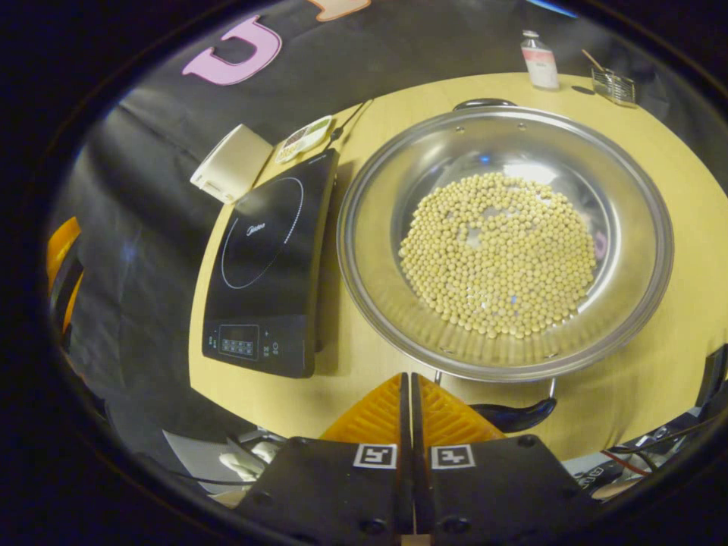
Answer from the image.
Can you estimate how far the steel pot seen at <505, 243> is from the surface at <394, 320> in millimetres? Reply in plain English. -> About 133 millimeters apart.
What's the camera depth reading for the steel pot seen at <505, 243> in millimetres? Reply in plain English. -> Roughly 202 millimeters.
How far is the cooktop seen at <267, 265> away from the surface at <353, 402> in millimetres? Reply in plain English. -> Close to 212 millimeters.
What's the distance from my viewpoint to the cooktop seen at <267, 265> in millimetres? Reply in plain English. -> 295 millimeters or so.
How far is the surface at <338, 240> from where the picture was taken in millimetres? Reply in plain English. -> Close to 227 millimeters.
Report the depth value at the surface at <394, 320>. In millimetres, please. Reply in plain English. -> The camera is 194 millimeters from the surface at <394, 320>.
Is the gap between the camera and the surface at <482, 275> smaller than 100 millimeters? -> No.
